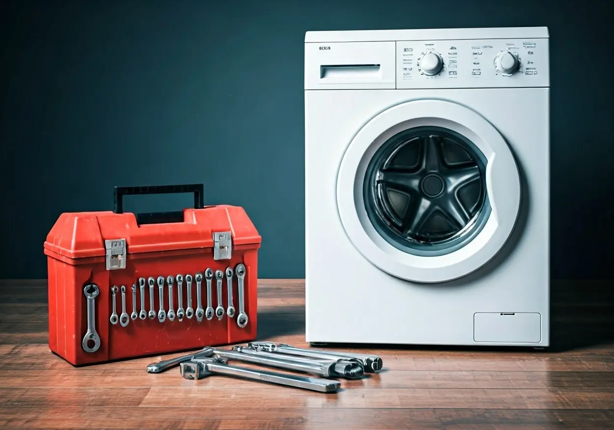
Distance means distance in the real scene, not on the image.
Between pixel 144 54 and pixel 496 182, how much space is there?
6.44ft

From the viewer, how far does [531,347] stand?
6.42 ft

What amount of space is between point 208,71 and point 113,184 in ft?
2.34

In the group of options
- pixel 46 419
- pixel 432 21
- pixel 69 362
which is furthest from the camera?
pixel 432 21

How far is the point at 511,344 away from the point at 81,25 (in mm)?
2427

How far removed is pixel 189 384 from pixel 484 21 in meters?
2.28

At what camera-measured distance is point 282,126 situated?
3161mm

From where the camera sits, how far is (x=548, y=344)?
189cm

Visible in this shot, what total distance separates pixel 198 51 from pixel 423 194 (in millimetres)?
1626

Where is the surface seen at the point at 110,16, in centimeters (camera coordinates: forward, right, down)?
(312, -94, -94)

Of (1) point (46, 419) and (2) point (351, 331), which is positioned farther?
(2) point (351, 331)

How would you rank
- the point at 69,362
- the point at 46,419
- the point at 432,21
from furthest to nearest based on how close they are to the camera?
the point at 432,21, the point at 69,362, the point at 46,419

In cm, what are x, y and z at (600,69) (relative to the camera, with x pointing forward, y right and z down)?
(307, 137, -68)

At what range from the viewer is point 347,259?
1916mm

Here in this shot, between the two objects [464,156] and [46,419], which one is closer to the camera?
[46,419]

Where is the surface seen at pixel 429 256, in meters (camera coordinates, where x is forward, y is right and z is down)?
(1.88, 0.35, 0.12)

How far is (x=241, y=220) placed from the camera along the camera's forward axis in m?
2.03

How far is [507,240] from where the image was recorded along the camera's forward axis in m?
1.86

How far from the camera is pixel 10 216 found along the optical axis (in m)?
3.17

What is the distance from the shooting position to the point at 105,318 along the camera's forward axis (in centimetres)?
178

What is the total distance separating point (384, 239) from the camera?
1904 millimetres

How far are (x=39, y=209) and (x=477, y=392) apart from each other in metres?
2.38
